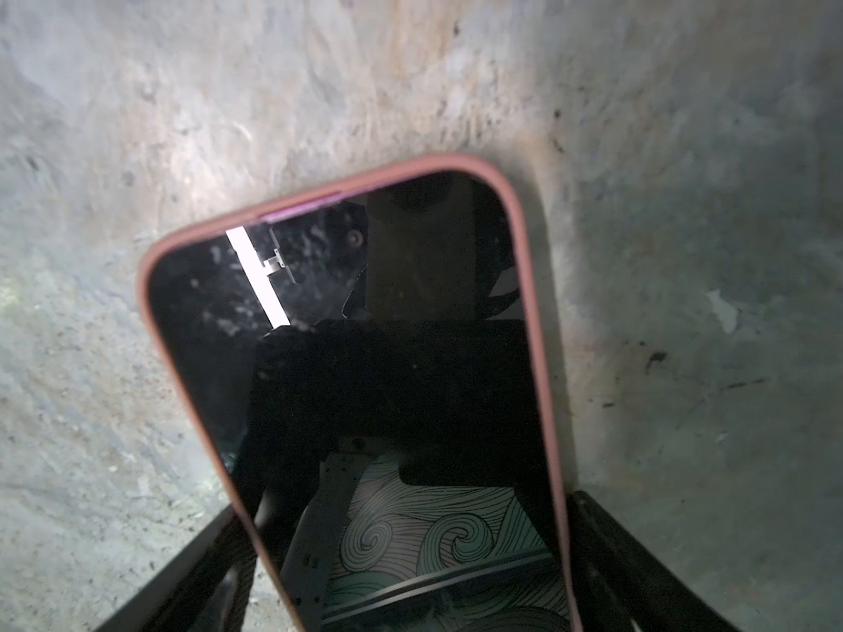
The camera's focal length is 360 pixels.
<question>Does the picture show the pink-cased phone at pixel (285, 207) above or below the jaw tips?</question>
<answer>Above.</answer>
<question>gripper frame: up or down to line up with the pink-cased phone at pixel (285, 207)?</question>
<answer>Up.</answer>
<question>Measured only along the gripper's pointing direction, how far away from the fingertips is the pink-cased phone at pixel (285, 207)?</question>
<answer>Approx. 0.011 meters.</answer>
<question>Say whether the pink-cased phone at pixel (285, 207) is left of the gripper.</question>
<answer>yes</answer>
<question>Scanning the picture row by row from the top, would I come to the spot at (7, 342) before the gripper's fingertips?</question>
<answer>Yes.</answer>
